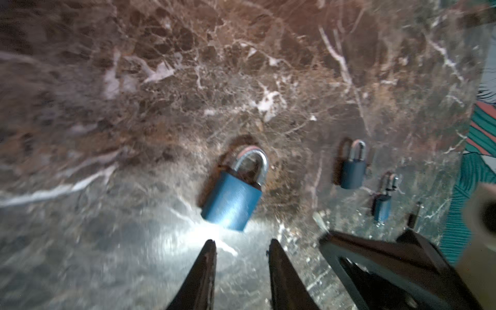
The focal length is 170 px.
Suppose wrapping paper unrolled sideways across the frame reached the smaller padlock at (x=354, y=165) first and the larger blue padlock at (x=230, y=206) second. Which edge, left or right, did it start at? Right
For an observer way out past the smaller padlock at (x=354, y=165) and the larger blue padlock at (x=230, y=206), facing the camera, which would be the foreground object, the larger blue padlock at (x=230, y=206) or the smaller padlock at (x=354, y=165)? The smaller padlock
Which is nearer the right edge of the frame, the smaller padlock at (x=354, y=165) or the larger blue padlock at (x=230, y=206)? The smaller padlock
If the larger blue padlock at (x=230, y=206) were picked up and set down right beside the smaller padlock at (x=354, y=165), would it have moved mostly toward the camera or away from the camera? Away from the camera
